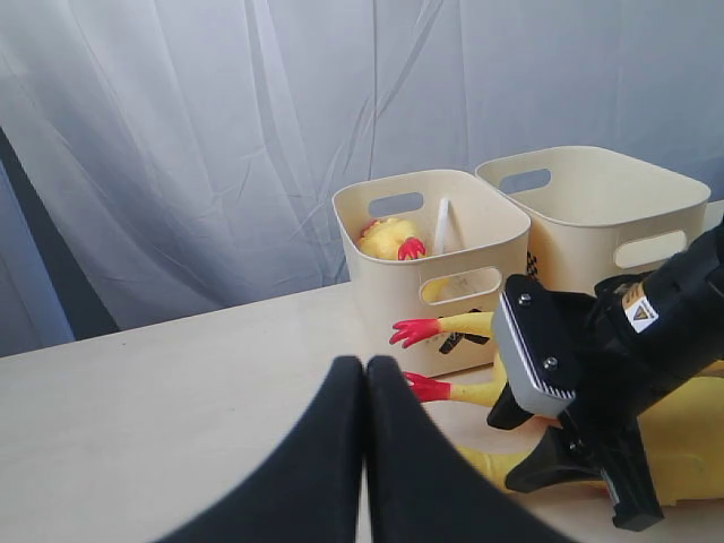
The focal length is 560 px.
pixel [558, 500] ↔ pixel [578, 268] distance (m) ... 0.22
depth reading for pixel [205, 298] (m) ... 1.03
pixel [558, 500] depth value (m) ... 0.43
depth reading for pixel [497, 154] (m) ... 0.92
